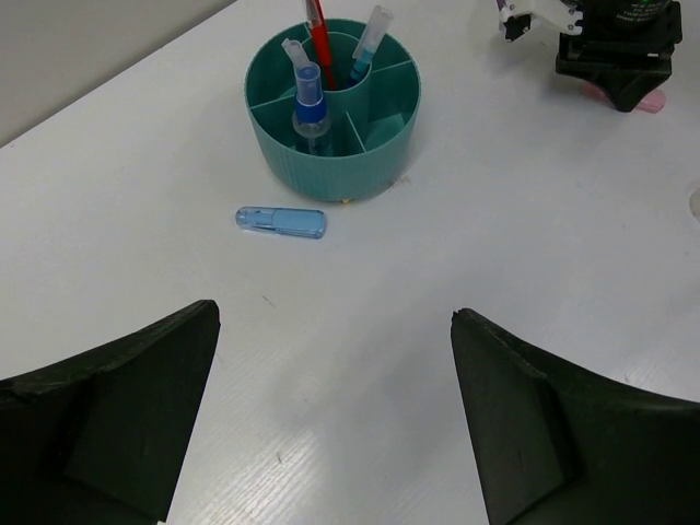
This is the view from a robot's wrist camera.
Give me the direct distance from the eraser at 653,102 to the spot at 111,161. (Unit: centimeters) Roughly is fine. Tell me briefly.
Roughly 59 centimetres.
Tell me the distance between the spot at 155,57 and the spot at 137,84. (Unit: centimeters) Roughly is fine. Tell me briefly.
Straight line: 4 centimetres.
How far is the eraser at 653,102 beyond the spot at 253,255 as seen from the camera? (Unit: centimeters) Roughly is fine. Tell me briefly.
Around 7 centimetres, I think.
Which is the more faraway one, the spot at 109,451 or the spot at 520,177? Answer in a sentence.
That's the spot at 520,177.
